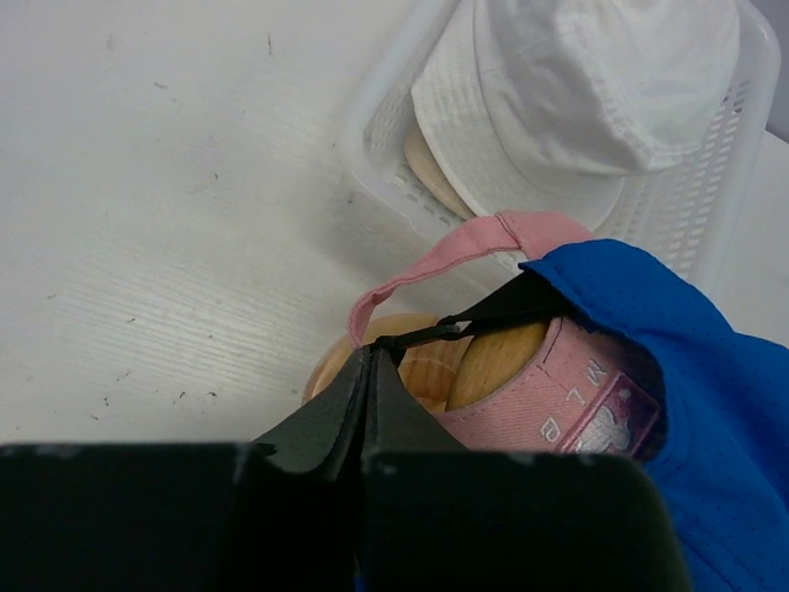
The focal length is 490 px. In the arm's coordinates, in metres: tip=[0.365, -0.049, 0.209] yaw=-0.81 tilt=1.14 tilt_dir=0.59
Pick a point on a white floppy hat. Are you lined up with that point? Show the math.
White floppy hat: pixel (549, 101)
Going straight down, the gripper lands at: (291, 387)
Error right in the picture ≈ 0.127 m
Error up in the picture ≈ 0.167 m
Picture right, in the arm's axes = (cos(yaw), sin(yaw)) = (cos(-0.81), sin(-0.81)) = (0.689, -0.724)
Picture up, in the arm's axes = (-sin(yaw), cos(yaw)) = (0.724, 0.689)
Move = error right * picture right + error up * picture up = 0.127 * (0.689, -0.724) + 0.167 * (0.724, 0.689) = (0.208, 0.023) m
Target = tip + move = (0.365, -0.049) + (0.208, 0.023) = (0.573, -0.026) m
Length of the move = sqrt(0.208^2 + 0.023^2) = 0.209 m
Lined up (within 0.02 m)? 0.209 >= 0.02, so no
